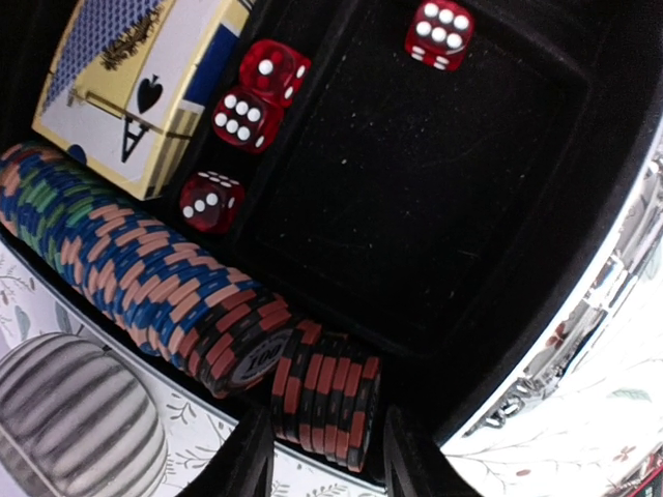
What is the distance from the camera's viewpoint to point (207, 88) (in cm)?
9.5

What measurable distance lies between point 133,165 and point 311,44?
0.212ft

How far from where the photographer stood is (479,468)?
133 mm

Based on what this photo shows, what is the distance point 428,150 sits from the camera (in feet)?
0.326

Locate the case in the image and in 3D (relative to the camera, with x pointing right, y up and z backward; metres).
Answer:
(435, 207), at (0.033, 0.011, -0.104)

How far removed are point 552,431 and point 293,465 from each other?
124mm

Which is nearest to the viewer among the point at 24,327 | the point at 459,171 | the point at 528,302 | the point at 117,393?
the point at 528,302

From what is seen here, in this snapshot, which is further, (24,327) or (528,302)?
(24,327)

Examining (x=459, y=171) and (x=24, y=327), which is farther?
(x=24, y=327)

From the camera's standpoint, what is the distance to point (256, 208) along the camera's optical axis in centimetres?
10.4

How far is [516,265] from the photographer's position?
87 mm

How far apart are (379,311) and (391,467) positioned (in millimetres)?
50

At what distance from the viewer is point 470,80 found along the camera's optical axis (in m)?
0.091

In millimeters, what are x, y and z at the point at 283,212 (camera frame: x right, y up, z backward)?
(-14, 10, -113)

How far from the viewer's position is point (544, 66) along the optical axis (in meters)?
0.080

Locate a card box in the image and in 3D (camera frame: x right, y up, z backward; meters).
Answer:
[124, 84], at (-0.061, 0.048, -0.086)

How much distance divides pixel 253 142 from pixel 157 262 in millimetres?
44

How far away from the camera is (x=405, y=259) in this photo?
0.109m

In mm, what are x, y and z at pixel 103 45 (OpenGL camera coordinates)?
(-72, 63, -84)
